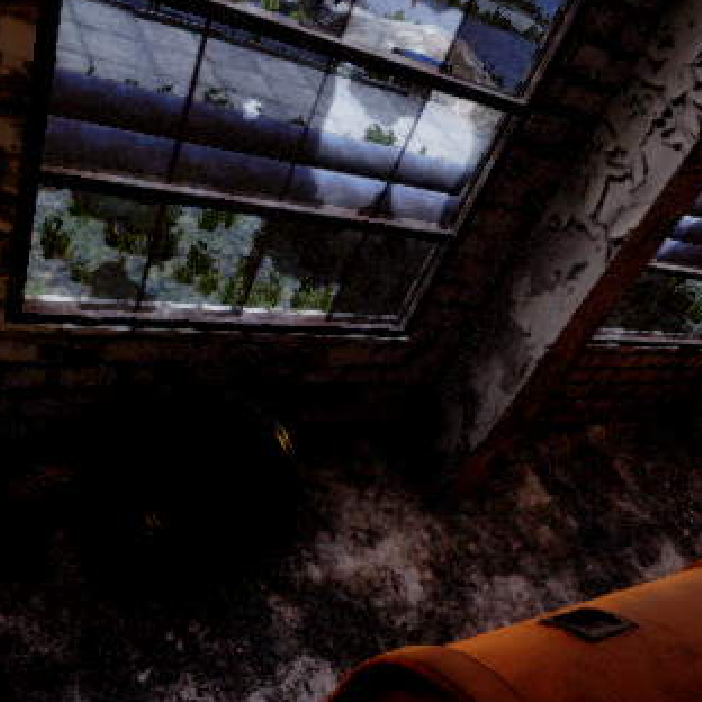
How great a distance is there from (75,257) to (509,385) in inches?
192

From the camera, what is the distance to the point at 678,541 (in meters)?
7.62

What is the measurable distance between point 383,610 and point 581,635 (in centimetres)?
236

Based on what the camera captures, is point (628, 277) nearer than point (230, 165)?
Yes

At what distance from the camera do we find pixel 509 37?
2550 cm

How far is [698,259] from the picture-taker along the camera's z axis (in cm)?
1276

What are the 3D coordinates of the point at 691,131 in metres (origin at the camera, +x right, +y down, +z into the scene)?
(2.22, -1.42, 4.46)

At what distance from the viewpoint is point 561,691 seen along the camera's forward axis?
3.11 metres

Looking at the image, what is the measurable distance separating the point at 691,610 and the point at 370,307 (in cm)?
628

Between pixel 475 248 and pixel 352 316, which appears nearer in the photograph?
pixel 475 248

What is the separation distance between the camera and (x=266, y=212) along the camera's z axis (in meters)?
4.76

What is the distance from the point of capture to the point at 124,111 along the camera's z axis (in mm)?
8518

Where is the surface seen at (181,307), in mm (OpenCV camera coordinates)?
(-1133, -281, 5376)

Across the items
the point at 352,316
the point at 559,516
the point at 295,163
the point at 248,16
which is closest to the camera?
the point at 248,16

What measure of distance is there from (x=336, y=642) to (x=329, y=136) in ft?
21.9

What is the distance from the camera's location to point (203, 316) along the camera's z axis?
17.3 ft

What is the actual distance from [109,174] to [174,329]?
1.19 m

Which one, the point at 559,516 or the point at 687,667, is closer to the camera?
the point at 687,667

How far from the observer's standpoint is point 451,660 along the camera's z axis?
129 inches

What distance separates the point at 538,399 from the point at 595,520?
2.22 m

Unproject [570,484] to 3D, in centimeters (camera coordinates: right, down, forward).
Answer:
(248, 151, 768)

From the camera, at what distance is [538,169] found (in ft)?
17.2

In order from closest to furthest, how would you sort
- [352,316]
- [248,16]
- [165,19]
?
[248,16], [352,316], [165,19]
